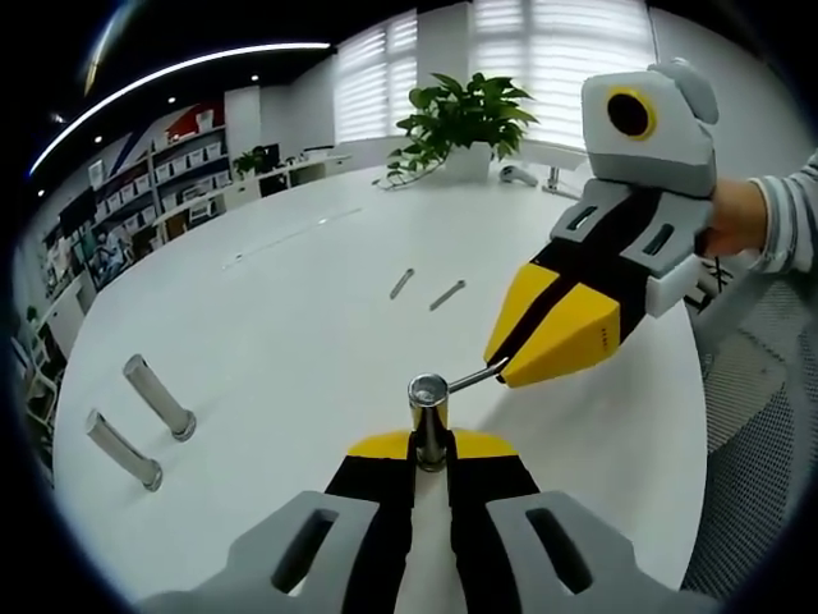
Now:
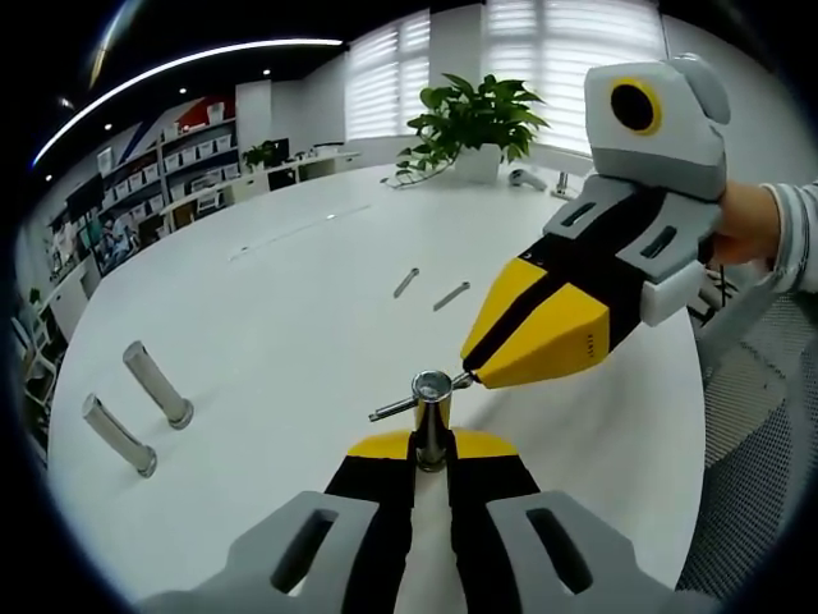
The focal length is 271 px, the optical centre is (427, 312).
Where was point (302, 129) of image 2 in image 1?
[291, 134]
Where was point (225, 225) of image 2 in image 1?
[218, 234]
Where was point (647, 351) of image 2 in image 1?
[647, 342]
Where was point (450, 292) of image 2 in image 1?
[446, 291]
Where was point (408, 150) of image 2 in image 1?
[398, 151]
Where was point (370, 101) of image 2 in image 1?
[358, 103]
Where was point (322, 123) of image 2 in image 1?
[311, 127]
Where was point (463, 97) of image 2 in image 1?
[452, 96]
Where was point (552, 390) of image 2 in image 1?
[552, 386]
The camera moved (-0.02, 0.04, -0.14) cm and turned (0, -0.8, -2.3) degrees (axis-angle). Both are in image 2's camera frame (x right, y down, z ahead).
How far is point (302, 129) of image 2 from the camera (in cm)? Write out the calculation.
In image 1: (291, 134)
Lens distortion: too large to triangulate
Depth by eye ~ 397.7 cm
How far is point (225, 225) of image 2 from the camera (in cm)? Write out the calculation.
In image 1: (218, 234)
Lens distortion: too large to triangulate
Depth by eye ~ 49.8 cm
